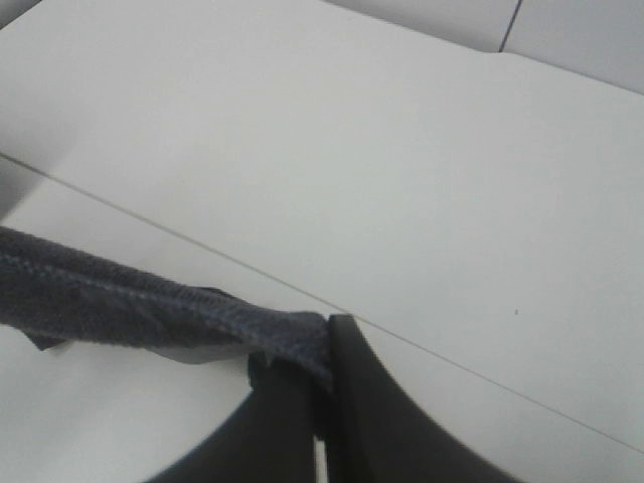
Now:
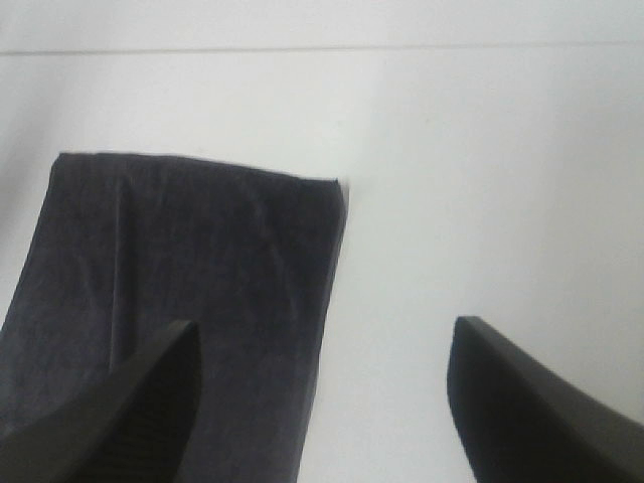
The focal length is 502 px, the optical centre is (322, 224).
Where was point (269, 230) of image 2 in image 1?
out of view
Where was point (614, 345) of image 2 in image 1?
out of view
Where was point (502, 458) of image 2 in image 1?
on the gripper
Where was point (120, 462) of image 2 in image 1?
on the gripper
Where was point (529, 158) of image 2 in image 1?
out of view
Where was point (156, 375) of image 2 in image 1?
on the gripper
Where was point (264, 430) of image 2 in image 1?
out of view
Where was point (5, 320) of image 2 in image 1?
out of view
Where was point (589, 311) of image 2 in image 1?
out of view
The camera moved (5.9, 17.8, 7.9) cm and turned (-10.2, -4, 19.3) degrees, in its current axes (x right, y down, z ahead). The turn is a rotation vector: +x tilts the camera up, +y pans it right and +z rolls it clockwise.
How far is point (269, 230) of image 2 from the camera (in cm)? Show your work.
In image 1: out of view, so can't triangulate
Estimated depth ≈ 45.7 cm
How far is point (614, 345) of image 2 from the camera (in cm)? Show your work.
In image 1: out of view, so can't triangulate
Estimated depth ≈ 37.8 cm
